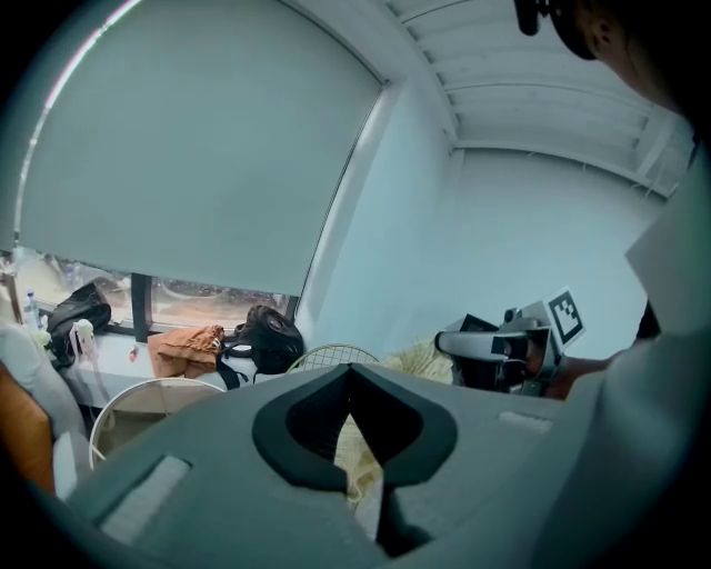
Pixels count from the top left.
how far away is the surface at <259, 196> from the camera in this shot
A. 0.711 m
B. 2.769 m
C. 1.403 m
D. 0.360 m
A
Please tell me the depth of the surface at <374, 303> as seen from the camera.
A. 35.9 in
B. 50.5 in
B
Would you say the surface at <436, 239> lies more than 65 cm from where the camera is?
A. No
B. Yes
B
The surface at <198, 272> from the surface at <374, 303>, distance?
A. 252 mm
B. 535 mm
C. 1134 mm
C
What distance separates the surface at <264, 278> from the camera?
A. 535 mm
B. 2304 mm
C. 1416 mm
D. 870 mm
D
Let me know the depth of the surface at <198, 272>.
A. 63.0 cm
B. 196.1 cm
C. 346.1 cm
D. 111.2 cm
A
